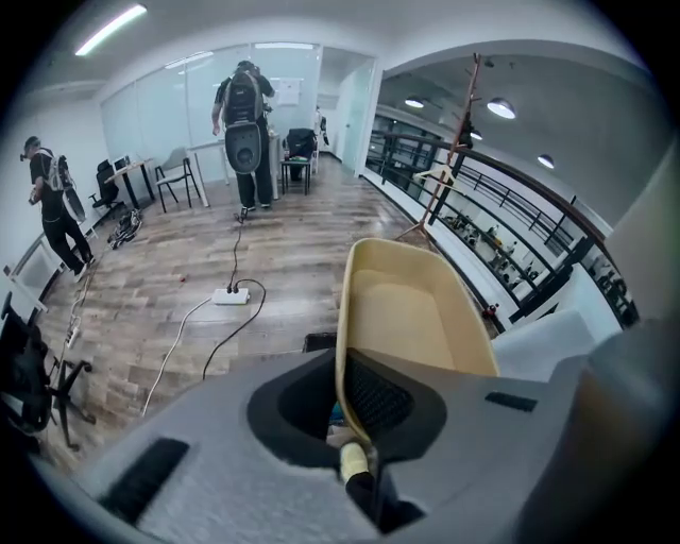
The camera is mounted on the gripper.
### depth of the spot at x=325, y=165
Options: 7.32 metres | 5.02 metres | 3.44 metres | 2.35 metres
3.44 metres

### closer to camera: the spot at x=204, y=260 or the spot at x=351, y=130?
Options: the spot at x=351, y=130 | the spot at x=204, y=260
the spot at x=204, y=260

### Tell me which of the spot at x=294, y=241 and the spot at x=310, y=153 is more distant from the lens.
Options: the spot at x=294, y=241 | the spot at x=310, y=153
the spot at x=310, y=153

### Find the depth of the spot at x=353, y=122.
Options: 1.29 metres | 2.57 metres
2.57 metres

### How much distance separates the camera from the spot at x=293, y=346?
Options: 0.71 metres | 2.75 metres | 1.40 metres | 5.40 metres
0.71 metres

